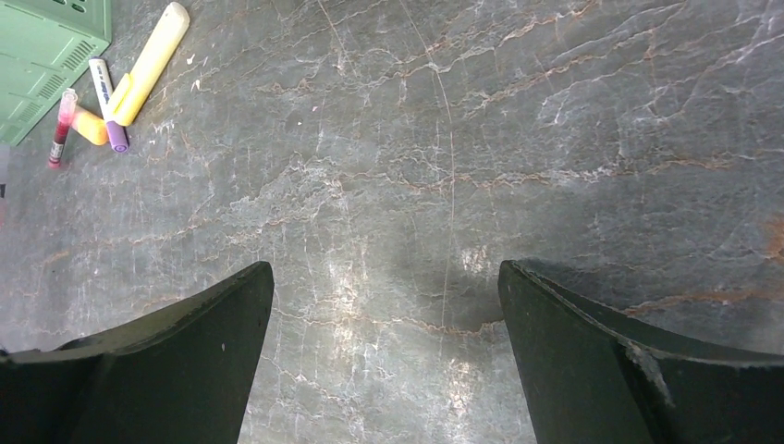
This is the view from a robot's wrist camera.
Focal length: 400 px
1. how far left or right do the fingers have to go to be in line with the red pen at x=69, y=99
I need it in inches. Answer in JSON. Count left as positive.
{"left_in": 11.9}
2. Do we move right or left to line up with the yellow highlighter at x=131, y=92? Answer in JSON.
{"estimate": "left"}
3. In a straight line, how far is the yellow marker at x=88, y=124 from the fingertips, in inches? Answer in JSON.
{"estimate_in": 14.8}
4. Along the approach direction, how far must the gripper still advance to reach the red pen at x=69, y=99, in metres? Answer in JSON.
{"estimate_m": 0.245}
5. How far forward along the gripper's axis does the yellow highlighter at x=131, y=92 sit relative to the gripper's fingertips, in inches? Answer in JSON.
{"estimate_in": 8.3}
